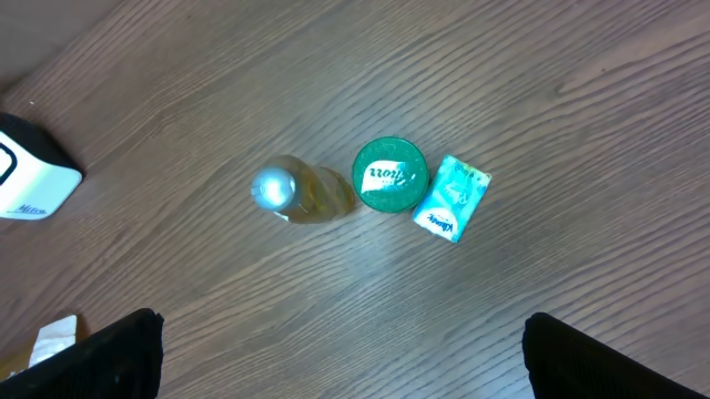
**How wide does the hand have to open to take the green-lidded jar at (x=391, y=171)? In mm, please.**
63 mm

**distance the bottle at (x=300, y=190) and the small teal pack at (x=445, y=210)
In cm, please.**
16.5 cm

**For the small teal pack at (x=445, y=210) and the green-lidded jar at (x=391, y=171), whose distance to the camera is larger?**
the small teal pack

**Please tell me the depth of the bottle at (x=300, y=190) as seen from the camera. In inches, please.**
9.4 in

